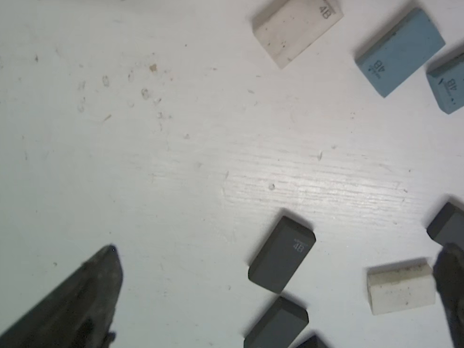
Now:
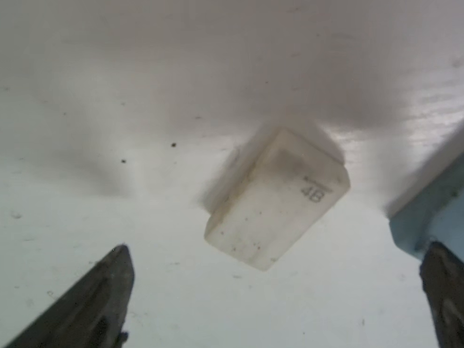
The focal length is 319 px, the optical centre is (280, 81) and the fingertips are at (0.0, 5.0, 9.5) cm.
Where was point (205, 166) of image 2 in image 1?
out of view
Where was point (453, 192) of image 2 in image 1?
[393, 33]
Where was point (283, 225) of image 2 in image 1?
[303, 32]
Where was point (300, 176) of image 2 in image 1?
out of view
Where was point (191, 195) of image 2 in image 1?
[246, 13]
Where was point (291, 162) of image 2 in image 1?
out of view
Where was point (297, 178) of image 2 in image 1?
out of view
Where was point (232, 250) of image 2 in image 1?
[267, 45]
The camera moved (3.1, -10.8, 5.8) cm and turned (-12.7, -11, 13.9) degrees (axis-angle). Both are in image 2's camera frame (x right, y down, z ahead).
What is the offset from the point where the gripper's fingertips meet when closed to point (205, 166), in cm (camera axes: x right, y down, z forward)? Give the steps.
Same point in image 1: out of view, so can't triangulate
Estimated depth: about 10.2 cm
Right of the camera = (x - centre x) * depth / focal length = (205 - 280) * 10.2 / 319 = -2.4 cm
Down from the camera = (y - centre y) * depth / focal length = (166 - 81) * 10.2 / 319 = 2.7 cm
Offset = (right, down, depth) - fingertips = (-2.4, 2.7, 10.2) - (0.0, 5.0, 9.5) = (-2.4, -2.3, 0.7) cm
If I closed now, would that point be between the fingertips? no
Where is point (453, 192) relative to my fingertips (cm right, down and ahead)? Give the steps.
Same point in image 1: (393, 33)
Lens distortion: small
Corrected for the turn = (393, 33) rotated by (12.7, 11, -13.9) degrees = (452, -90)
Shift in y = -90 - 192 = -282 px
Pixels from centre = -90 - 81 = -171 px
Depth = (focal length * move down - pixels from centre * move ahead) / shift = (319 * (-10.8) - (-171) * 5.8) / (-282) = (-3445.2 - (-991.8)) / (-282) = -2453.4 / (-282) = 8.7 cm
Right of the camera = (x - centre x) * depth / focal length = (453 - 280) * 8.7 / 319 = 4.7 cm
Down from the camera = (y - centre y) * depth / focal length = (192 - 81) * 8.7 / 319 = 3.0 cm
Offset = (right, down, depth) - fingertips = (4.7, 3.0, 8.7) - (0.0, 5.0, 9.5) = (4.7, -2.0, -0.8) cm
If I closed now, would that point be between the fingertips? no
